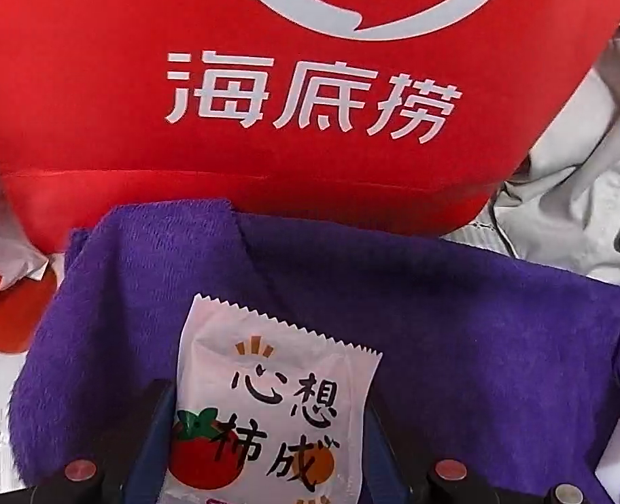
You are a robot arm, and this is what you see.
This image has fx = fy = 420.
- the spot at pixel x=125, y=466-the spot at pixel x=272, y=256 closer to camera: spot at pixel x=125, y=466
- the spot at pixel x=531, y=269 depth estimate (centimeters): 19.8
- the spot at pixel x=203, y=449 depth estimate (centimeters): 9.7
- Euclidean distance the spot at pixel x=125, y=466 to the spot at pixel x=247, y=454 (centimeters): 3.7
